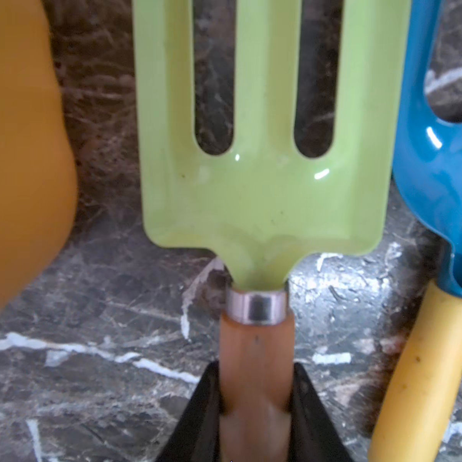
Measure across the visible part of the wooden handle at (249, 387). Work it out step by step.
True span ≈ 2.0 cm
Endpoints: (220, 387), (291, 387)
Span in pixels = 291 − 220 = 71 px
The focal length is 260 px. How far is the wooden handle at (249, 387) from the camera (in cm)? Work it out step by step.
Depth = focal length × true span ÷ span in pixels = 260 × 2.0 ÷ 71 = 7.3 cm
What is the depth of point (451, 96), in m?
0.082
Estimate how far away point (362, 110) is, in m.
0.069
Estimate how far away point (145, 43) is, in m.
0.068
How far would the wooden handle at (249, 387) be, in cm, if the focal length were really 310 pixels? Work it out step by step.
Depth = focal length × true span ÷ span in pixels = 310 × 2.0 ÷ 71 = 8.7 cm
